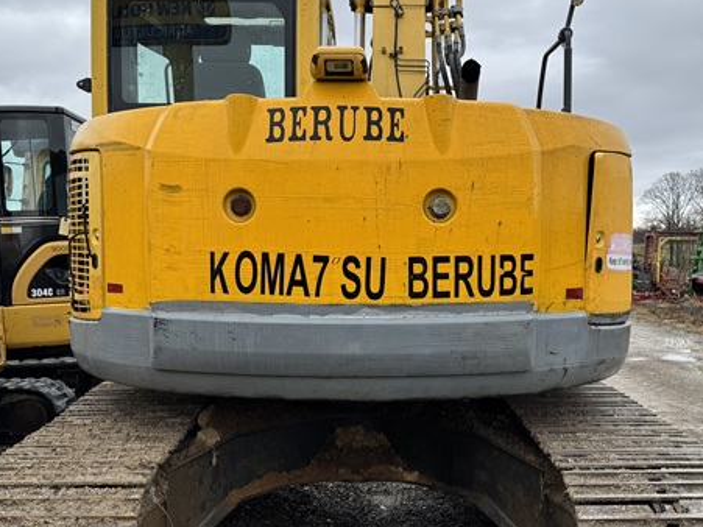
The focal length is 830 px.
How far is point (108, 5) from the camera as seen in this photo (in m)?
4.04

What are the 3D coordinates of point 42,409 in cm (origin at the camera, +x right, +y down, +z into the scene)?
(-226, 107, 611)

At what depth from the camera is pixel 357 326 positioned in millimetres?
2718

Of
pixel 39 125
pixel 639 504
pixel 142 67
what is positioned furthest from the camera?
pixel 39 125

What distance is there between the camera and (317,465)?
12.2 feet

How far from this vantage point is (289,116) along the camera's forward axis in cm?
280

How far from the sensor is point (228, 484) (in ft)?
11.4

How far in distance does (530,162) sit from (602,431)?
43.8 inches

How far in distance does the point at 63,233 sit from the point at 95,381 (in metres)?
1.29

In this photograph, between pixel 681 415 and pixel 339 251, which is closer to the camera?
pixel 339 251

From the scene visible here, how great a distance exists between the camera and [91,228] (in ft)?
9.95

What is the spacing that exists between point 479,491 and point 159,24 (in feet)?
8.61

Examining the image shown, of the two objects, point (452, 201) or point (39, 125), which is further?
point (39, 125)

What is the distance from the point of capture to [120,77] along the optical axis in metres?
4.03

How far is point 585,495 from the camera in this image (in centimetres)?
267

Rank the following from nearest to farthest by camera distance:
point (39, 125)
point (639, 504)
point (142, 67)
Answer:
point (639, 504)
point (142, 67)
point (39, 125)

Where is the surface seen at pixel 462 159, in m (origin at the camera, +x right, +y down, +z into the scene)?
(0.37, -0.34, 2.78)

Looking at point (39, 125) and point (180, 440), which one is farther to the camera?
point (39, 125)

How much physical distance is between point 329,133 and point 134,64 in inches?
65.9

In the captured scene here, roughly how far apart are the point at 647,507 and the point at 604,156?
4.01 feet

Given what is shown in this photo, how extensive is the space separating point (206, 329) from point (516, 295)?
3.45 feet

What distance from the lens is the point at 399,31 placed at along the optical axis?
457 cm

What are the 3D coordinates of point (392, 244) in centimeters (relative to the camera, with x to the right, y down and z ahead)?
(13, -6, 276)
